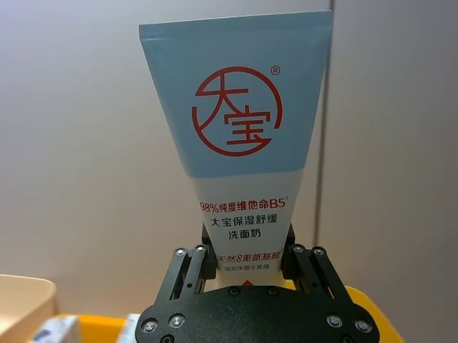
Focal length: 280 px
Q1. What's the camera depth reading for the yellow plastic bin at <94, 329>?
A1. 36.8 centimeters

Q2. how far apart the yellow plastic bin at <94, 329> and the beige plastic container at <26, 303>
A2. 17.1 centimeters

